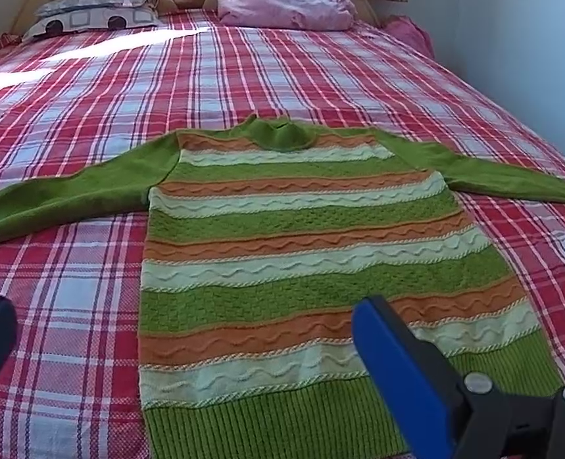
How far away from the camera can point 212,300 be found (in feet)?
1.221

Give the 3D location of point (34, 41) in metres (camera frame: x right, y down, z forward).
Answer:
(-1.011, -0.786, 1.312)

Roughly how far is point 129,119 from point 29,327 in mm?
482

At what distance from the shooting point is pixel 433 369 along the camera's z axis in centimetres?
8.5

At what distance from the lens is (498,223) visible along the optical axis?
520 millimetres

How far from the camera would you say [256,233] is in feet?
1.509

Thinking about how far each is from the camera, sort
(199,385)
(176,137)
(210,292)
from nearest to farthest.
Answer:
(199,385) → (210,292) → (176,137)

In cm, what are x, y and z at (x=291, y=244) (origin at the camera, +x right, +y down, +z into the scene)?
(1.0, 1.7, 44.6)

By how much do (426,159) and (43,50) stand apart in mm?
1340

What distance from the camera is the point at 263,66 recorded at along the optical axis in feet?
3.238

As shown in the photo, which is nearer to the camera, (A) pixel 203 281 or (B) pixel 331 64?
(A) pixel 203 281

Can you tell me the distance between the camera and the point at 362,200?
1.738ft

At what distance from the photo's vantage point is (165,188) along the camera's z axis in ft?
1.676

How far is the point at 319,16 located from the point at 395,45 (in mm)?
326

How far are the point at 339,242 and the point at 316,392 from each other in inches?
7.34

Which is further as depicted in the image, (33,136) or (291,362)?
(33,136)

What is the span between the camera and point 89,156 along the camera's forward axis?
0.583 m

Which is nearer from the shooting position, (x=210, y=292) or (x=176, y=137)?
(x=210, y=292)

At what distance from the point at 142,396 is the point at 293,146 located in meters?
0.458

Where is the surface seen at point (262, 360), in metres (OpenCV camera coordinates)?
(-0.013, 0.111, 0.332)

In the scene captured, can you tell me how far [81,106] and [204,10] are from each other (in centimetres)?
127.4

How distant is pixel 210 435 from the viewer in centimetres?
28.0

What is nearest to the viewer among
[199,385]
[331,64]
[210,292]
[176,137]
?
[199,385]
